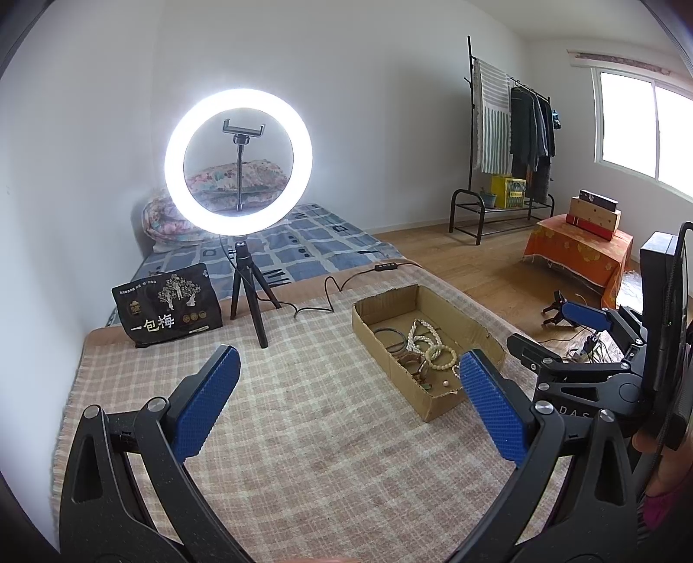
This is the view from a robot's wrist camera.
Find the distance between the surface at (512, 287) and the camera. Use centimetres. 127.0 centimetres, roughly.
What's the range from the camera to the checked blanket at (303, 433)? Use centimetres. Looks like 31.8 centimetres.
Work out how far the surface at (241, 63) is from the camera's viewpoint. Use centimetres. It's 114.7 centimetres away.
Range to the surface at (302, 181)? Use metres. Looks like 0.450 metres.
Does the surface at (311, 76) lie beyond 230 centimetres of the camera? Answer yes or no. No
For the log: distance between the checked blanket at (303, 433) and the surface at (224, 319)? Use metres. It comes to 0.348 metres.
